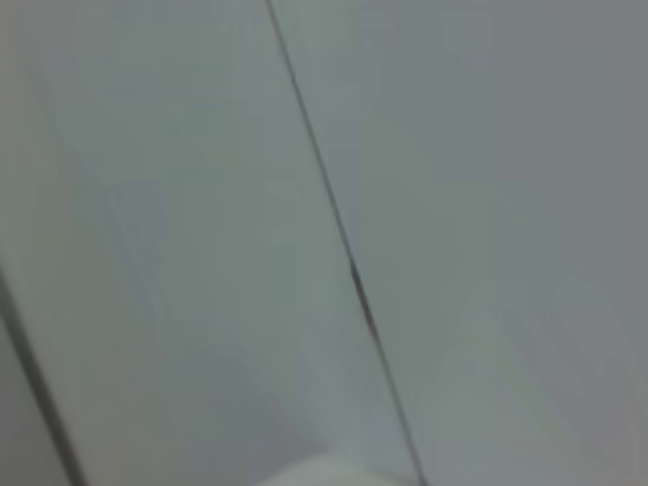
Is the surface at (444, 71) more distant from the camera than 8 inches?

Yes.

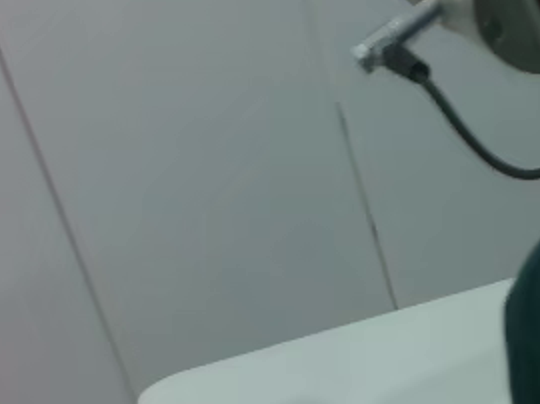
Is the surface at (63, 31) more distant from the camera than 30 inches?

Yes.

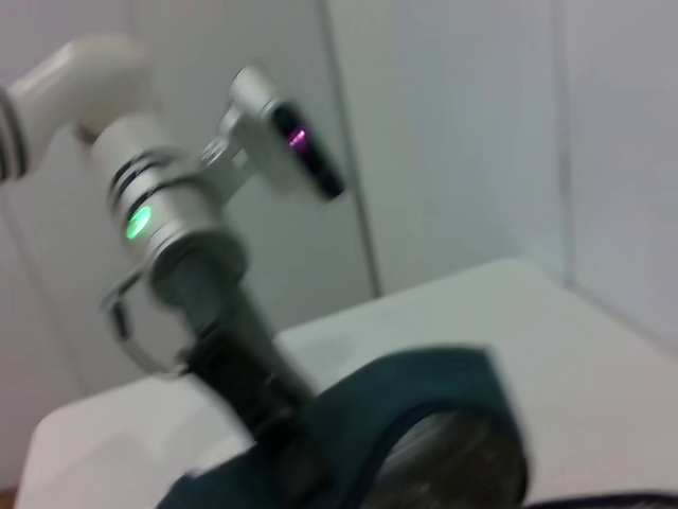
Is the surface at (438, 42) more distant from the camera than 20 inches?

Yes.

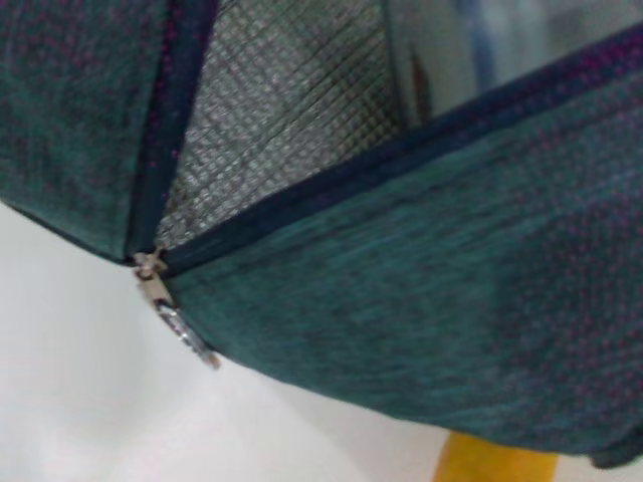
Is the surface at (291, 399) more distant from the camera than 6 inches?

Yes.

